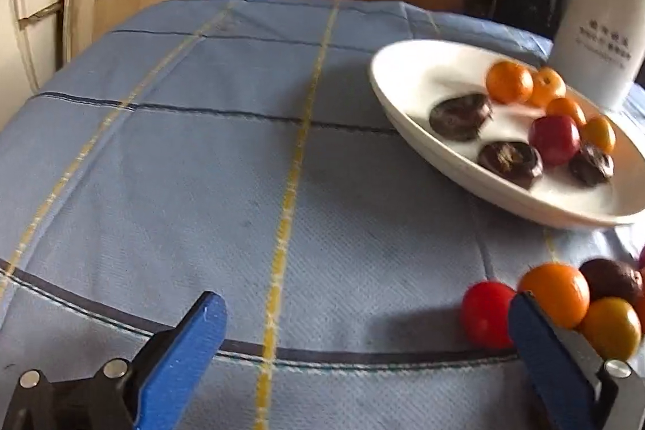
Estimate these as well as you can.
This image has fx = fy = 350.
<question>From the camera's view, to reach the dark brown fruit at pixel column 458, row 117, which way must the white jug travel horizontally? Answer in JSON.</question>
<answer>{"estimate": "left"}</answer>
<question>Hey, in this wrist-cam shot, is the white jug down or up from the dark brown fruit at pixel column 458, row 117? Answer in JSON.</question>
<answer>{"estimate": "up"}</answer>
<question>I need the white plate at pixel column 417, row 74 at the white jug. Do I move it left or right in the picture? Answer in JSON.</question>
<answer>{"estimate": "right"}</answer>
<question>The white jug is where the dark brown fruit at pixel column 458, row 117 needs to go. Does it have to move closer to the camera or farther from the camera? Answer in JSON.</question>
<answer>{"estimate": "farther"}</answer>
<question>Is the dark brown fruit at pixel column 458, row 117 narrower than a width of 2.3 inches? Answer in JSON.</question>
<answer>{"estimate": true}</answer>
